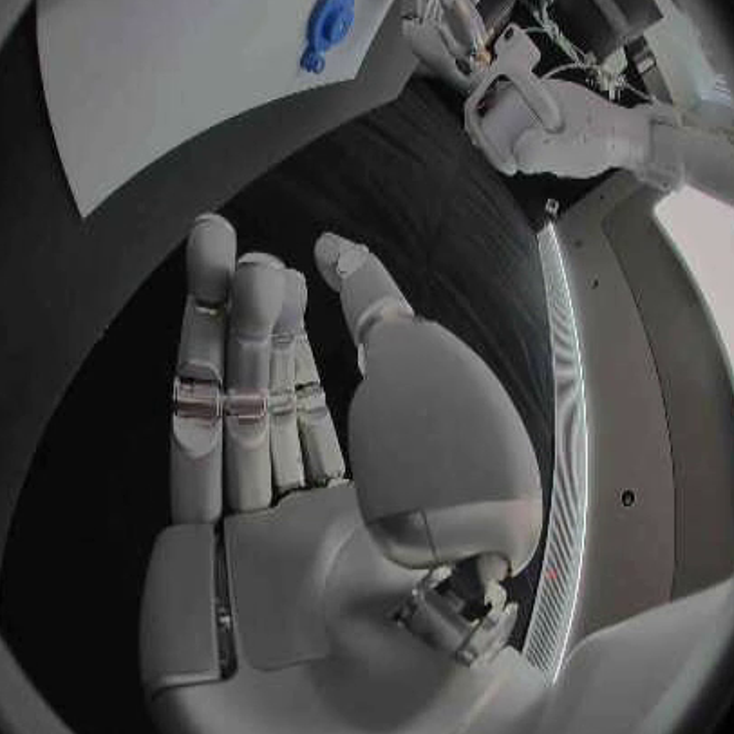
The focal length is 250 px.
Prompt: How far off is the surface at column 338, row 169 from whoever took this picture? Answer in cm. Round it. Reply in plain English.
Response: Along the camera's viewing axis, the surface at column 338, row 169 is 95cm out.

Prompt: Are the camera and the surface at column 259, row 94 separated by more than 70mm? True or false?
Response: true

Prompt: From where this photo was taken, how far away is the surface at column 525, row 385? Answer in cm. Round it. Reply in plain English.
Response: The surface at column 525, row 385 has a depth from the camera of 150cm.

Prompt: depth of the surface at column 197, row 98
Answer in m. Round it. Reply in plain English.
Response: The range from the camera to the surface at column 197, row 98 is 0.10m.

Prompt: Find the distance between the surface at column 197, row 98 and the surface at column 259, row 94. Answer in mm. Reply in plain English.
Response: A string stretched from the surface at column 197, row 98 to the surface at column 259, row 94 would measure 75mm.

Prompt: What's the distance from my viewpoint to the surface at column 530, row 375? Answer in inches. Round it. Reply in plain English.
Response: The surface at column 530, row 375 has a depth from the camera of 62in.

